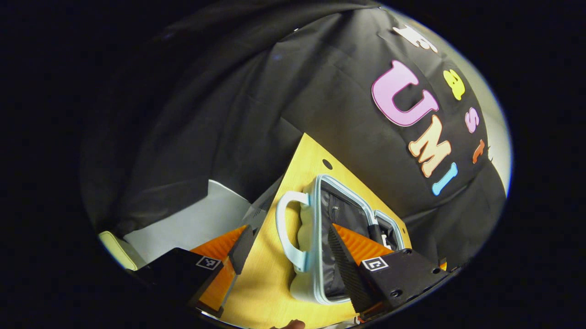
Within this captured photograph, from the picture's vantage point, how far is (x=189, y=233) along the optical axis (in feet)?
1.917

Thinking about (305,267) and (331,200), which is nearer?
(305,267)

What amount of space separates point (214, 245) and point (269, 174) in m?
0.759

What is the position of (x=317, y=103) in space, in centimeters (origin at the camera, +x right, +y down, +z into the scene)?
(10.7, -31.7, 57.6)

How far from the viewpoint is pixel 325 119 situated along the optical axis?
2.014 ft

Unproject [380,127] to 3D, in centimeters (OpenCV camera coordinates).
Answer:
(40.1, -20.9, 55.6)

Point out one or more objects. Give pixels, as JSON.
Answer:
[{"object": "counter", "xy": [270, 283]}]

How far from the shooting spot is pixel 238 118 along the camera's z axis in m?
0.623

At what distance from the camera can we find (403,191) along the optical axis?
70.6cm

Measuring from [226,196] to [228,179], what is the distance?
13.6cm

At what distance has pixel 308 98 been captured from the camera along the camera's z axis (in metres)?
0.563

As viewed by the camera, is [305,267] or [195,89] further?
[195,89]

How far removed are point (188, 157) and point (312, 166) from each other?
20.28 inches

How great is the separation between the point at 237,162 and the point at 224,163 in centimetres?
8.8

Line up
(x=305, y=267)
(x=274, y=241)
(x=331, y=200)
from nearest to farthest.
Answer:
(x=305, y=267), (x=274, y=241), (x=331, y=200)

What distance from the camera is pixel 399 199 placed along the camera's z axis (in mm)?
747

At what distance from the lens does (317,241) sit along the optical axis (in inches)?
6.86

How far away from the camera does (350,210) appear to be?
34.0cm
